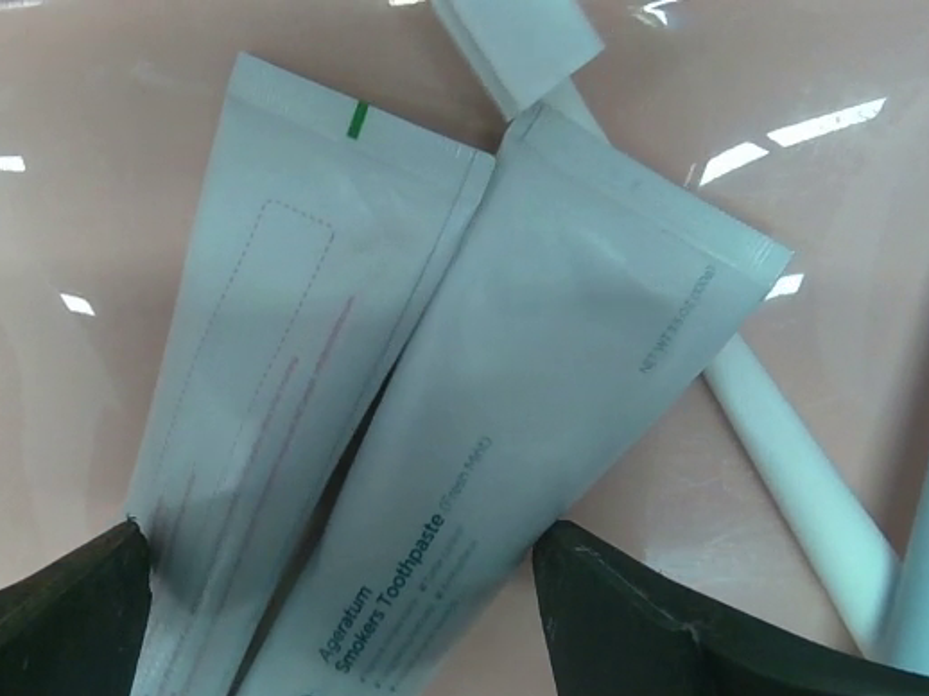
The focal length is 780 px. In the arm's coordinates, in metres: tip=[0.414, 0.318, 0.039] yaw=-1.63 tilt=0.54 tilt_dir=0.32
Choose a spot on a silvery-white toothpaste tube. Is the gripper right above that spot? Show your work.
Silvery-white toothpaste tube: at (339, 198)
Spot straight below the gripper: (313, 530)
Offset right in the picture ≈ 0.006 m
Offset up in the picture ≈ 0.061 m
Picture right, in the arm's axes = (cos(yaw), sin(yaw)) = (cos(-1.63), sin(-1.63)) = (-0.059, -0.998)
Picture up, in the arm's axes = (-sin(yaw), cos(yaw)) = (0.998, -0.059)
Move = offset right * picture right + offset up * picture up = 0.006 * (-0.059, -0.998) + 0.061 * (0.998, -0.059) = (0.061, -0.010) m
New position = tip + move = (0.414, 0.318) + (0.061, -0.010) = (0.475, 0.308) m
Length of the move = sqrt(0.061^2 + (-0.010)^2) = 0.062 m
Lined up (within 0.02 m)? 0.062 >= 0.02, so no
